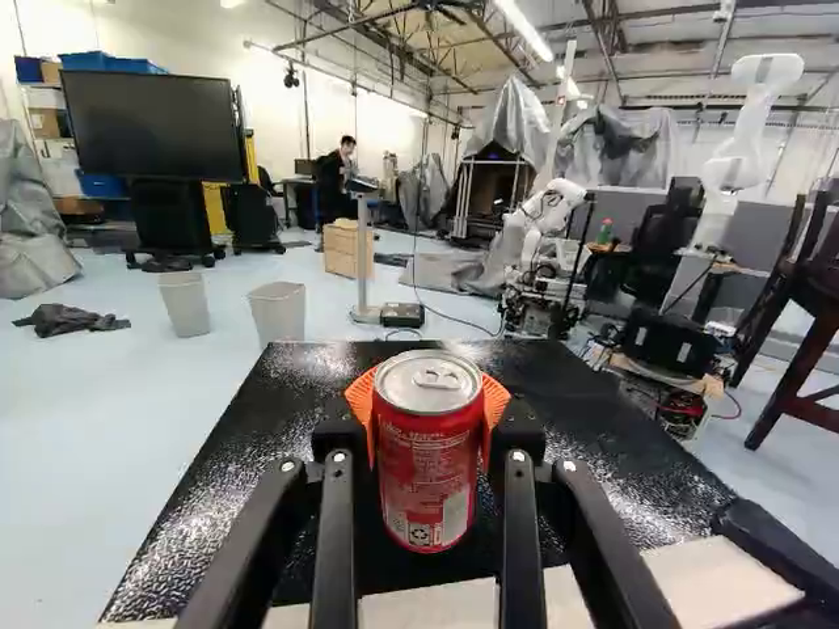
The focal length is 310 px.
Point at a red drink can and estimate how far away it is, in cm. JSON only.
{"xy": [428, 472], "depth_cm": 15.1}
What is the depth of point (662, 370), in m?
1.32
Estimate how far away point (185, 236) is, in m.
3.48
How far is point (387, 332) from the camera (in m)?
2.37
